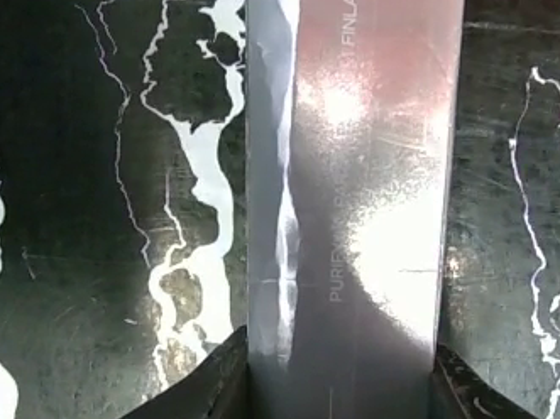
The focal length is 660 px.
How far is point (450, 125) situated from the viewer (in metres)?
0.107

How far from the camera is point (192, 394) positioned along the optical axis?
10.2cm

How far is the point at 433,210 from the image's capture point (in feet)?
0.353

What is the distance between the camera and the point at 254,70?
0.353ft

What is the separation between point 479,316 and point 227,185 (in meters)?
0.068

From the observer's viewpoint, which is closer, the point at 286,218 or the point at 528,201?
the point at 286,218

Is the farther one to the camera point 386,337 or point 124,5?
point 124,5

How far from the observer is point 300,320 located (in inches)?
4.24

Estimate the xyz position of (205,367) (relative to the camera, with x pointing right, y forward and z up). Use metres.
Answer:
(-0.013, 0.118, -0.028)

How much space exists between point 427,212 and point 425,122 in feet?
0.048

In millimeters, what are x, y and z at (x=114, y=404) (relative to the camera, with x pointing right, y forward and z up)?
(-41, 165, -49)

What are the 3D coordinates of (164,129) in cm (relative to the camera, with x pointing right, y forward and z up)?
(-2.6, 15.9, 1.8)

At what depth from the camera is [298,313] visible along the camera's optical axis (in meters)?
0.108

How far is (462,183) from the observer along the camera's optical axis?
0.152 m

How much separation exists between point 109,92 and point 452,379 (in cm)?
10.2

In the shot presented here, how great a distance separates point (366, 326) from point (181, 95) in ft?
0.252

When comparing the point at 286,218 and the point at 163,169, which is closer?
the point at 286,218

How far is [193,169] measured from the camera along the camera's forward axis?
0.521 ft

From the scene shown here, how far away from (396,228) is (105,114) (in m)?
0.083

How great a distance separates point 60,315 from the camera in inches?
6.48
